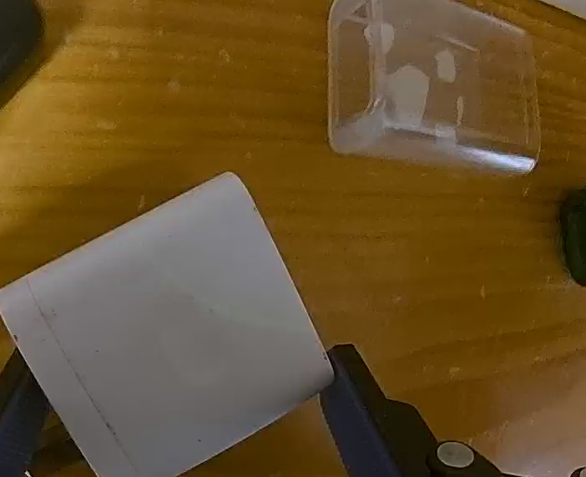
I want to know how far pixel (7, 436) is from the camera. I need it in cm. 8 centimeters from the camera.
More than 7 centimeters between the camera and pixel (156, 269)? yes
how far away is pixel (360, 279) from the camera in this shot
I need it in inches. 6 inches.
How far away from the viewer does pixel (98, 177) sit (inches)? It's roughly 5 inches from the lens.
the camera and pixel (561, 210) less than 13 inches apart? yes
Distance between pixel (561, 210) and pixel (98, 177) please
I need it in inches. 7 inches
